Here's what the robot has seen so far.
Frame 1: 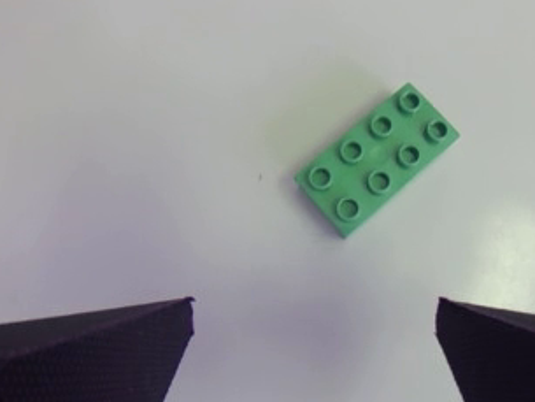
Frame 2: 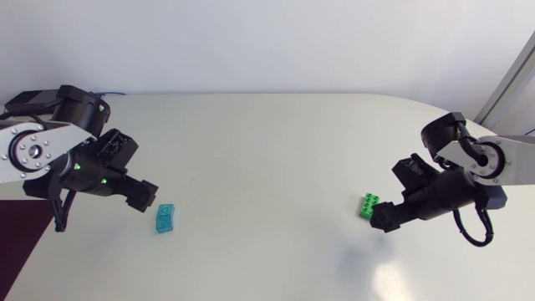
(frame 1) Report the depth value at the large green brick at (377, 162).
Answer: 0.150 metres
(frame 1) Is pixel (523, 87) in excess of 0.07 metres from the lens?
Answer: yes
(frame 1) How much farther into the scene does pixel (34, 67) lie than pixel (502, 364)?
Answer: 0.145 metres
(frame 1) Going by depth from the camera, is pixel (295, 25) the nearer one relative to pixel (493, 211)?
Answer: no
